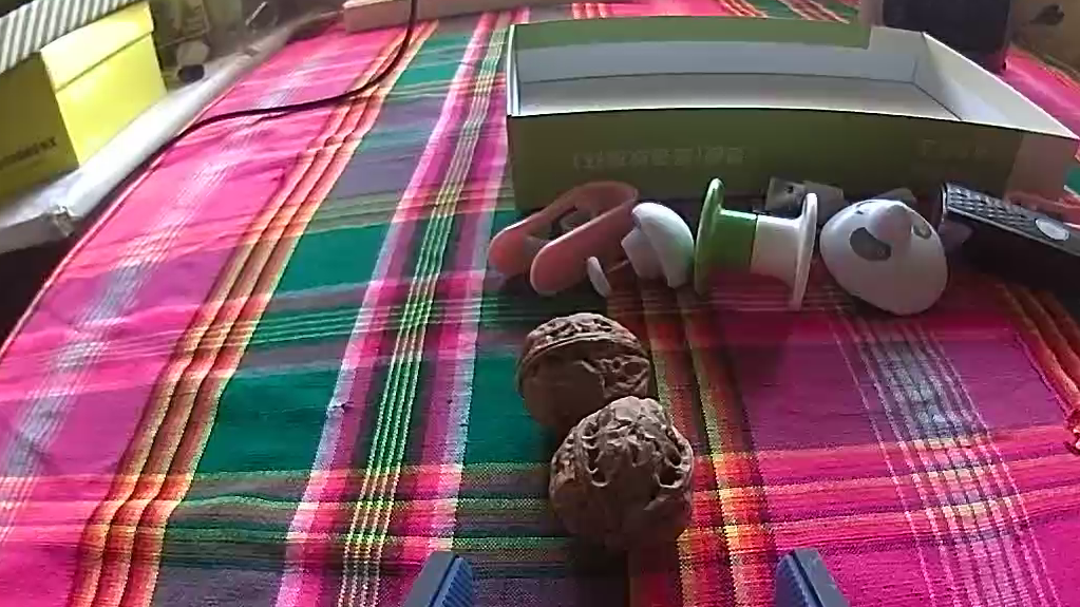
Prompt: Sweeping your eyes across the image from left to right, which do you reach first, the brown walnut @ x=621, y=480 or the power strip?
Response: the power strip

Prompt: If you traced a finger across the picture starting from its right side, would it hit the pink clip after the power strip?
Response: no

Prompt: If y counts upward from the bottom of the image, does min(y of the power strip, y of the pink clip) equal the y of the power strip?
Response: no

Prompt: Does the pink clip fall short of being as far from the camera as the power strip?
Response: yes

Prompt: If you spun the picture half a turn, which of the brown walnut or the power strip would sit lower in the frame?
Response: the power strip

